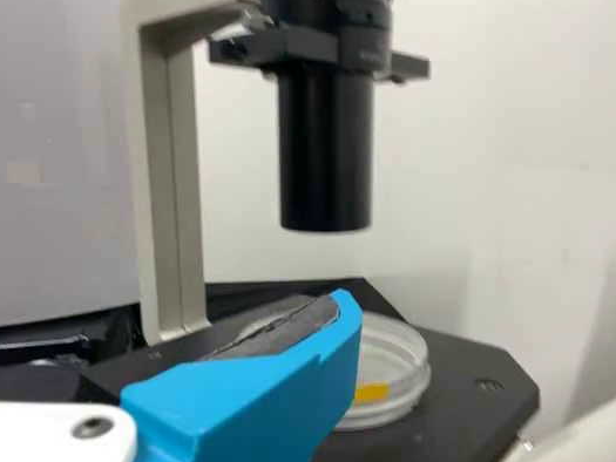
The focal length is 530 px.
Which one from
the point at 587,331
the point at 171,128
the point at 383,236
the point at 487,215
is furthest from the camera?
the point at 383,236

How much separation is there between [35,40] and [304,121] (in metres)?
0.265

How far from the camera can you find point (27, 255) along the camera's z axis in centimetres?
40.6

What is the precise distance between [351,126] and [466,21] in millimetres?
380

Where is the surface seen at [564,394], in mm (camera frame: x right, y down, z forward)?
(225, 144, 474)

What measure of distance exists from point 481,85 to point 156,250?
1.283 ft

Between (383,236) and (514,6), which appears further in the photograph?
(383,236)

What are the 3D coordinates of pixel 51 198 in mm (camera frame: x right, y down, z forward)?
(-200, -25, 407)

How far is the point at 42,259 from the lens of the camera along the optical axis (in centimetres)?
41.2

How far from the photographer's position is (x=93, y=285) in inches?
17.04

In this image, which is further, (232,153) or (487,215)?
(232,153)

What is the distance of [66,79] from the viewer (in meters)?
0.398

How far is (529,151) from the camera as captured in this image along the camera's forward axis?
50.7cm

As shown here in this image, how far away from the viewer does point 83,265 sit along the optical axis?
0.427 m

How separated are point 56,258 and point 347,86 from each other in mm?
298

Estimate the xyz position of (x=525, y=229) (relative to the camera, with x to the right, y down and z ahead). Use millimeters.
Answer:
(207, -2, 517)

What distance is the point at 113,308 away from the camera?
0.447 metres

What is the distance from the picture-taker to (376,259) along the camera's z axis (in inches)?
28.79

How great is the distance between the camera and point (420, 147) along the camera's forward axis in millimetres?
647

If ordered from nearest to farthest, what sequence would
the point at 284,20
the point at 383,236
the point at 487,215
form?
the point at 284,20 → the point at 487,215 → the point at 383,236

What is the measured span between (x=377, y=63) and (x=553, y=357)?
367 mm

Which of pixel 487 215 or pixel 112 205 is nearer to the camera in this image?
pixel 112 205

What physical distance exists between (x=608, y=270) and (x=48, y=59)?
45.8 centimetres
